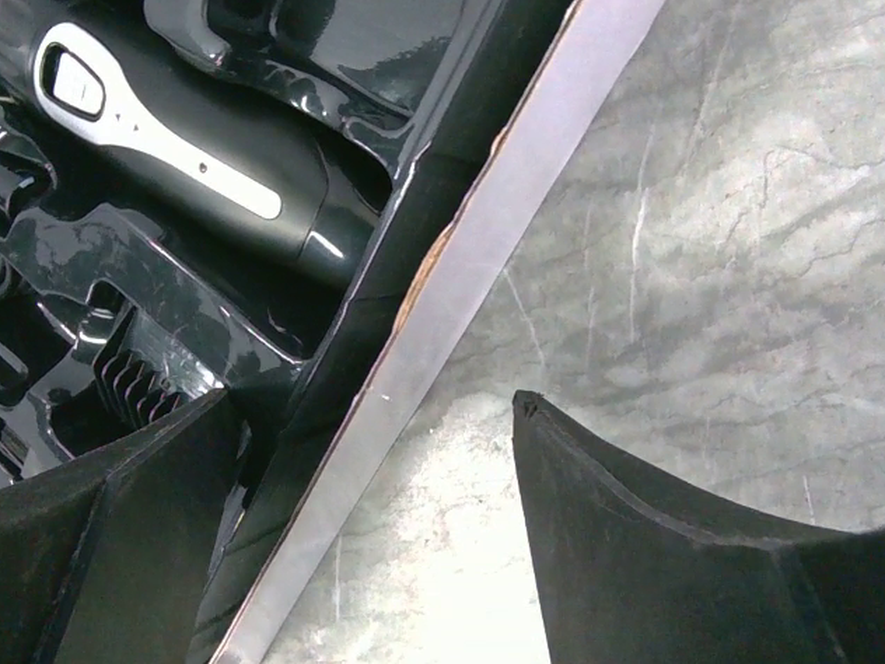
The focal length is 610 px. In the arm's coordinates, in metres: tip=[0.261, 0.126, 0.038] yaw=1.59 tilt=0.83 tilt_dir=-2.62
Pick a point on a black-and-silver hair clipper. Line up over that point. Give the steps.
Black-and-silver hair clipper: pixel (217, 146)
Where the gripper would land: (418, 378)
Offset right in the image ≈ -0.029 m
Offset up in the image ≈ 0.061 m
Image right, in the arm's axes = (cos(yaw), sin(yaw)) = (cos(1.59), sin(1.59)) = (-0.019, 1.000)
Image up, in the arm's axes = (-sin(yaw), cos(yaw)) = (-1.000, -0.019)
Move = offset right · image right + offset up · image up = -0.029 · (-0.019, 1.000) + 0.061 · (-1.000, -0.019) = (-0.060, -0.030) m
Goal = tip + move = (0.261, 0.126) + (-0.060, -0.030) = (0.201, 0.096) m
Length of the move = √((-0.060)² + (-0.030)²) = 0.067 m
Lined up to begin with (within 0.02 m)? 0.067 ≥ 0.02, so no
